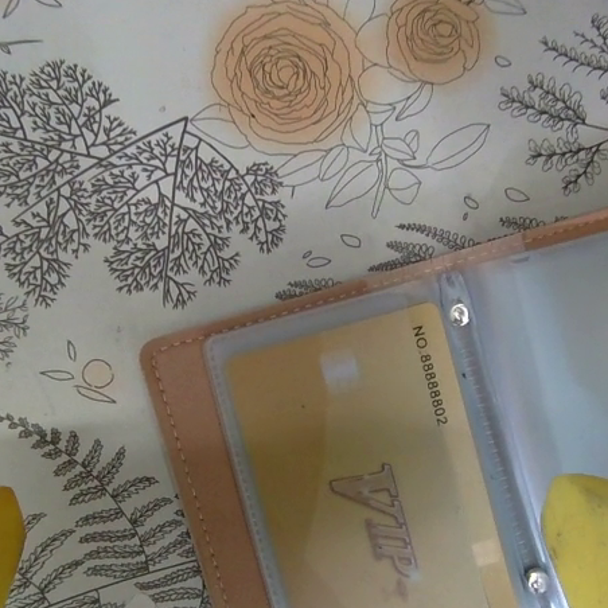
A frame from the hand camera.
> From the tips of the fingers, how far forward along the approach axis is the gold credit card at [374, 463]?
Around 0.03 metres to go.
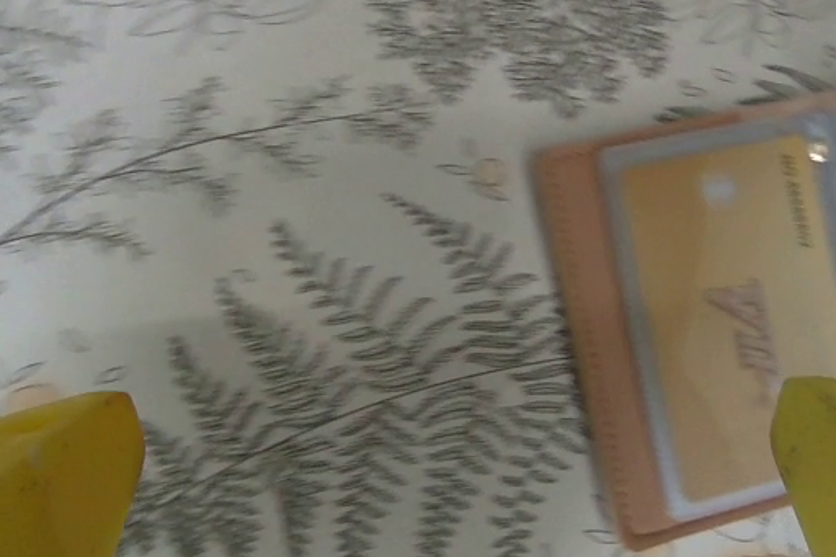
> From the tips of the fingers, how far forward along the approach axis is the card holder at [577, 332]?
Around 0.06 metres to go.
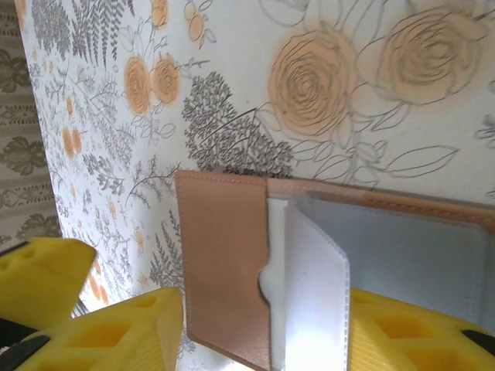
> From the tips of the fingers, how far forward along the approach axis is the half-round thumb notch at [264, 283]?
Around 0.04 metres to go.
